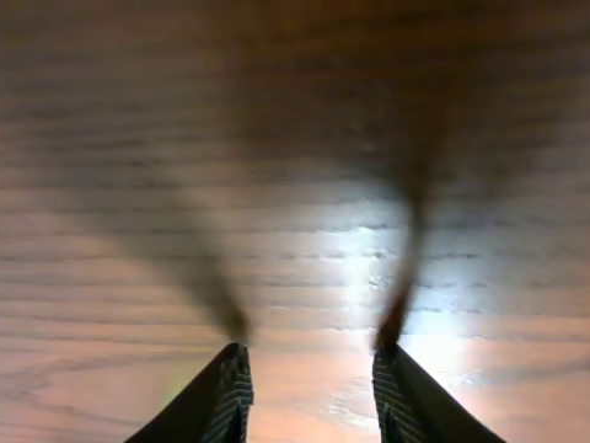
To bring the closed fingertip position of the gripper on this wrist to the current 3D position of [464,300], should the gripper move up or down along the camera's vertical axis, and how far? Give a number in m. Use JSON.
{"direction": "up", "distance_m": 0.019}

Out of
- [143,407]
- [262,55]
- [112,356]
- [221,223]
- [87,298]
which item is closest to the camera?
[262,55]

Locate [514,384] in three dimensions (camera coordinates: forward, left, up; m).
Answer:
(0.097, -0.055, -0.041)

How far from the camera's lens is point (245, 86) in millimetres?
48

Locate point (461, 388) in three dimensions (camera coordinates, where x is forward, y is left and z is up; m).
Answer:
(0.101, -0.043, -0.043)

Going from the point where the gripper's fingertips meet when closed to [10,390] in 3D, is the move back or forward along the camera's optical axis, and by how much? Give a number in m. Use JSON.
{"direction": "forward", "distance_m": 0.042}

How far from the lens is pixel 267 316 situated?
0.086 meters

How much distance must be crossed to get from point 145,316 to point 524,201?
0.078 meters

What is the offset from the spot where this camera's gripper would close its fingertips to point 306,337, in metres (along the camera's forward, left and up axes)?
(-0.005, 0.001, 0.008)

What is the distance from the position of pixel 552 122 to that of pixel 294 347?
7.1 cm

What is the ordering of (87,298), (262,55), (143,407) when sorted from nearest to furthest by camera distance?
(262,55), (87,298), (143,407)

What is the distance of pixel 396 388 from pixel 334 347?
22 millimetres

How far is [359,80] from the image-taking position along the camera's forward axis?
0.046 metres

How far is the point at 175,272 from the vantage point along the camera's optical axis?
3.04 inches

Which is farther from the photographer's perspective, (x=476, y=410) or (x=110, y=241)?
(x=476, y=410)

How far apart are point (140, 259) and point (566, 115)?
0.231 feet

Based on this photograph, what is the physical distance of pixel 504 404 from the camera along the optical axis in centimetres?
10.6

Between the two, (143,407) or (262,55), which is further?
(143,407)

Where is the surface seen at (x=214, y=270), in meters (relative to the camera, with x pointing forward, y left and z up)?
(0.075, 0.015, -0.009)

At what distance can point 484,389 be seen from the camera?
101mm

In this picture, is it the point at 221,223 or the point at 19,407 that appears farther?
the point at 19,407

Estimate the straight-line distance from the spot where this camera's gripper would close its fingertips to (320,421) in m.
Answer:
0.049

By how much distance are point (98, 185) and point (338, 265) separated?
1.61 inches

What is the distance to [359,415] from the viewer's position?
0.123 metres

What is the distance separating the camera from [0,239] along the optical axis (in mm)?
76

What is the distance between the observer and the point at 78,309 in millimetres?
91

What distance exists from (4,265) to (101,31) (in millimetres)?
61
